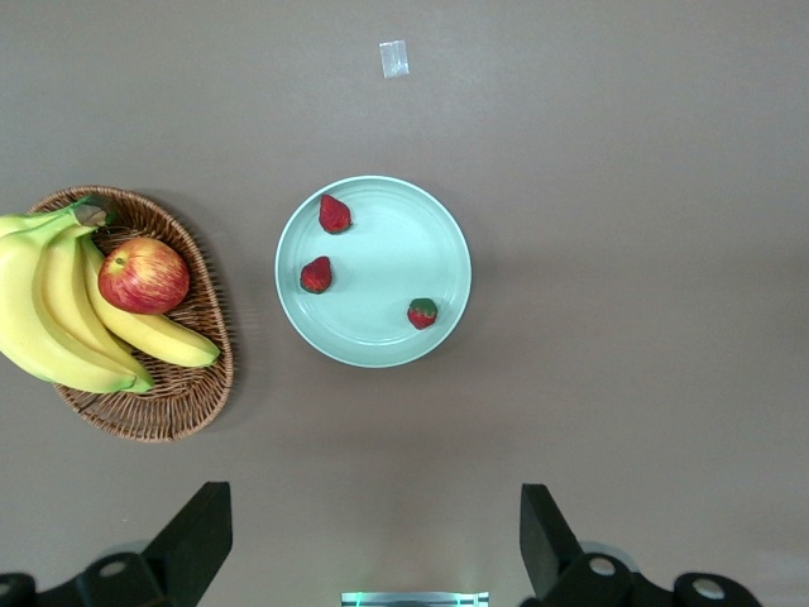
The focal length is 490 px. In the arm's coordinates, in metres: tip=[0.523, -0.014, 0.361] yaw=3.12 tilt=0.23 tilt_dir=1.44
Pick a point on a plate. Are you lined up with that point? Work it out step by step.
Plate: pixel (379, 252)
Spot straight below the gripper: (406, 259)
Offset right in the image ≈ -0.027 m
Offset up in the image ≈ 0.008 m
Image right, in the arm's axes = (cos(yaw), sin(yaw)) = (cos(3.12), sin(3.12)) = (-1.000, 0.022)
Image up, in the arm's axes = (-sin(yaw), cos(yaw)) = (-0.022, -1.000)
Move = offset right · image right + offset up · image up = -0.027 · (-1.000, 0.022) + 0.008 · (-0.022, -1.000) = (0.027, -0.009) m
Target = tip + move = (0.523, -0.014) + (0.027, -0.009) = (0.550, -0.023) m
Length of the move = √(0.027² + (-0.009)²) = 0.028 m
Lined up (within 0.02 m)? 0.028 ≥ 0.02, so no
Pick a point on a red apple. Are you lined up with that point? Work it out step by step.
Red apple: pixel (144, 275)
Spot straight below the gripper: (406, 259)
Offset right in the image ≈ -0.239 m
Offset up in the image ≈ 0.006 m (measured parallel to the ground, though from here the point appears below the landing spot)
Image right, in the arm's axes = (cos(yaw), sin(yaw)) = (cos(3.12), sin(3.12)) = (-1.000, 0.022)
Image up, in the arm's axes = (-sin(yaw), cos(yaw)) = (-0.022, -1.000)
Move = offset right · image right + offset up · image up = -0.239 · (-1.000, 0.022) + 0.006 · (-0.022, -1.000) = (0.239, -0.011) m
Target = tip + move = (0.523, -0.014) + (0.239, -0.011) = (0.762, -0.025) m
Length of the move = √(0.239² + (-0.011)²) = 0.239 m
Lined up (within 0.02 m)? 0.239 ≥ 0.02, so no
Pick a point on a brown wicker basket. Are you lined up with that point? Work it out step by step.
Brown wicker basket: pixel (190, 392)
Spot straight below the gripper: (406, 259)
Offset right in the image ≈ -0.246 m
Offset up in the image ≈ -0.143 m
Image right, in the arm's axes = (cos(yaw), sin(yaw)) = (cos(3.12), sin(3.12)) = (-1.000, 0.022)
Image up, in the arm's axes = (-sin(yaw), cos(yaw)) = (-0.022, -1.000)
Move = offset right · image right + offset up · image up = -0.246 · (-1.000, 0.022) + (-0.143) · (-0.022, -1.000) = (0.249, 0.138) m
Target = tip + move = (0.523, -0.014) + (0.249, 0.138) = (0.772, 0.124) m
Length of the move = √(0.249² + 0.138²) = 0.285 m
Lined up (within 0.02 m)? 0.285 ≥ 0.02, so no
